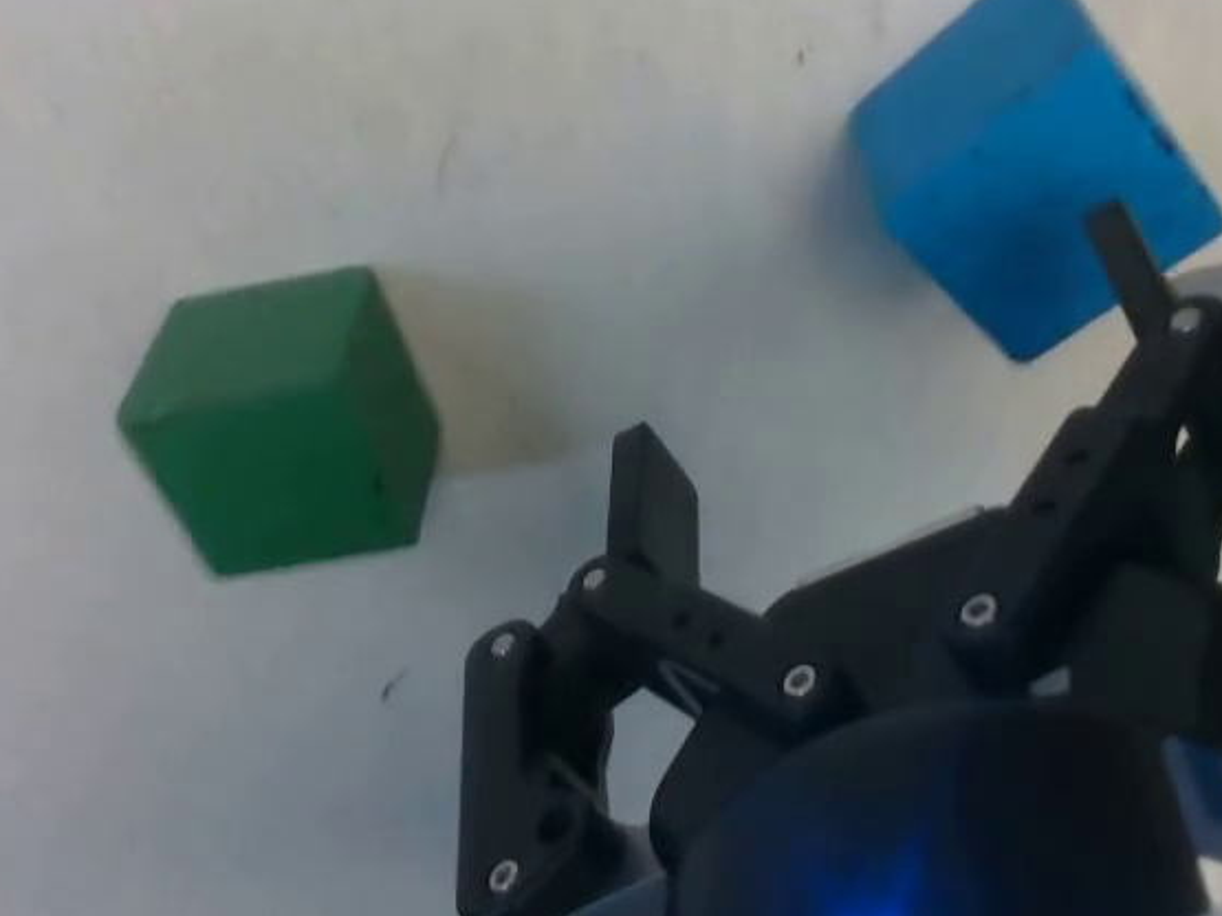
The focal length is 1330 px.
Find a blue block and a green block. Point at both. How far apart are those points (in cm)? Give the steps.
Blue block: pixel (1035, 159), depth ≈ 24.4 cm
Green block: pixel (285, 421), depth ≈ 28.4 cm
Offset in the image plane ≈ 15.5 cm
Depth offset = 28.4 − 24.4 = 4.0 cm
Straight-line distance = √(offset in the image plane² + depth offset²) = √(15.5² + 4.0²) = 16.0 cm
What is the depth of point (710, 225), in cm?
30.9
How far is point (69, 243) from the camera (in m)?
0.313
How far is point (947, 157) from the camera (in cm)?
24.5
